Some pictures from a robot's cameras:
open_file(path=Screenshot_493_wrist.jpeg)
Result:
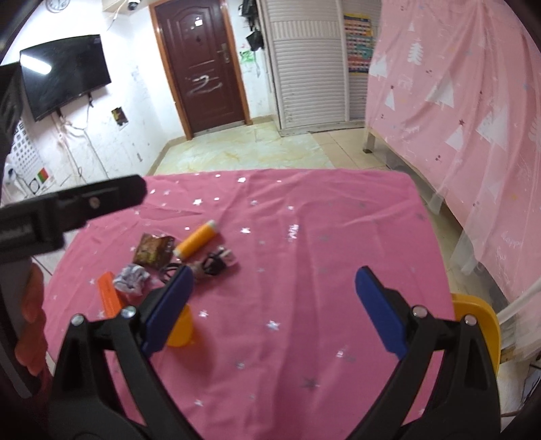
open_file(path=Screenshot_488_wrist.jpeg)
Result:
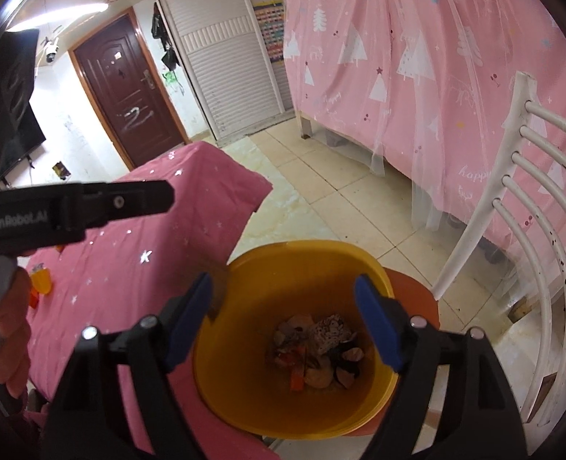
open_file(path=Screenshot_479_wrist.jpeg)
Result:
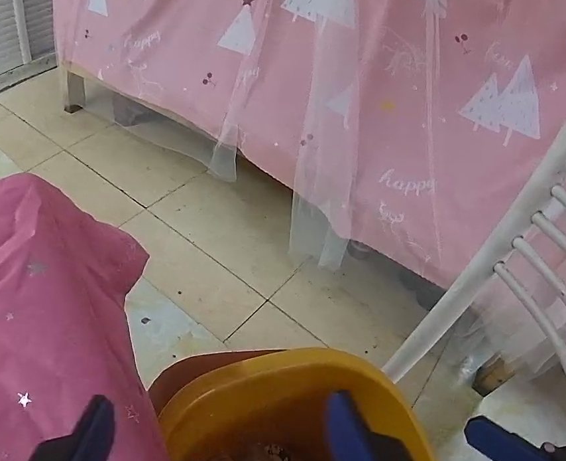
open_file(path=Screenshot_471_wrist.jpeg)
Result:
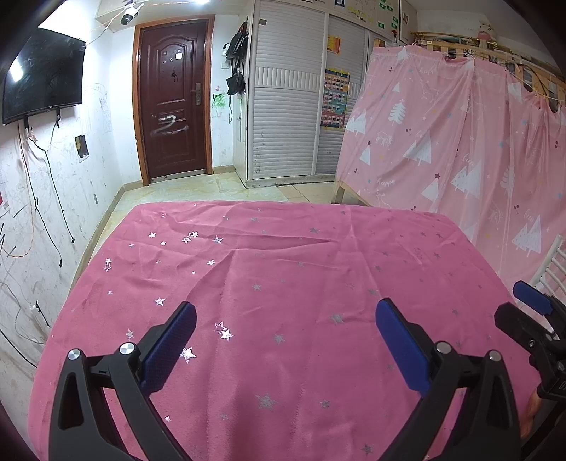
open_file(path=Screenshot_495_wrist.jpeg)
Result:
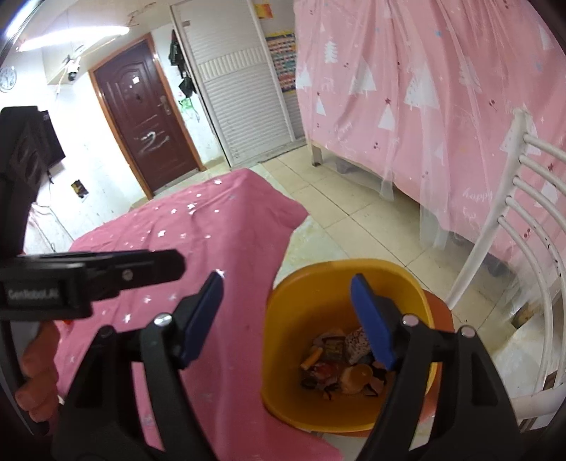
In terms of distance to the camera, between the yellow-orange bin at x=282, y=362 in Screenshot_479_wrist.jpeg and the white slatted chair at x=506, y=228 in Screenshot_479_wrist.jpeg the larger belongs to the white slatted chair.
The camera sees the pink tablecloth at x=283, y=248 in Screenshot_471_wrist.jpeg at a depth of 24 centimeters.
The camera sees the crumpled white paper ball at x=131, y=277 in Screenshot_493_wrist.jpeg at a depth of 17 centimeters.
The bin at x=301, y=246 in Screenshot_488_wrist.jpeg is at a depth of 28 centimeters.
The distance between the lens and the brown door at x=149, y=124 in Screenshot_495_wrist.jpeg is 211 centimeters.
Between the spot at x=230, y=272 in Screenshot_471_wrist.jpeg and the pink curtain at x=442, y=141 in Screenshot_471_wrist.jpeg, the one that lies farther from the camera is the pink curtain at x=442, y=141 in Screenshot_471_wrist.jpeg.
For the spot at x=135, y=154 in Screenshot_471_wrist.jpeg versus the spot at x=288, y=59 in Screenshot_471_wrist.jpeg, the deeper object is the spot at x=135, y=154 in Screenshot_471_wrist.jpeg.
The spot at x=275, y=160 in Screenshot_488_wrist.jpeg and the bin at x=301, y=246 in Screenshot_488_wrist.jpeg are 151 centimeters apart.
